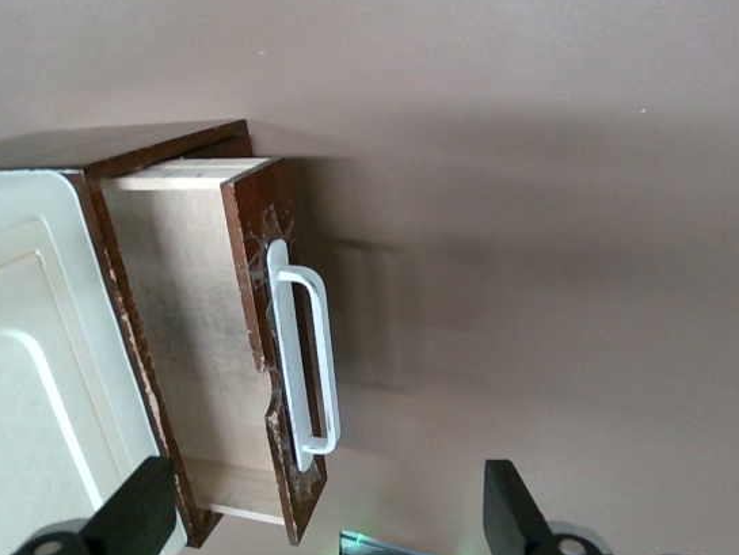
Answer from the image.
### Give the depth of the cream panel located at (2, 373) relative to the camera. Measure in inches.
roughly 11.9 in

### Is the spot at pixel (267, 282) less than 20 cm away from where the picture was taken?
nope

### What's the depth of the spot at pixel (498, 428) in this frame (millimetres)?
roughly 583 mm

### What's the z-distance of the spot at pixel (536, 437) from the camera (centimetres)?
roughly 57.2 cm

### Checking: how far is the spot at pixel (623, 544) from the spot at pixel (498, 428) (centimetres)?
roughly 20.2 cm

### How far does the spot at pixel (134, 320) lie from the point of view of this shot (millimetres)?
roughly 386 mm

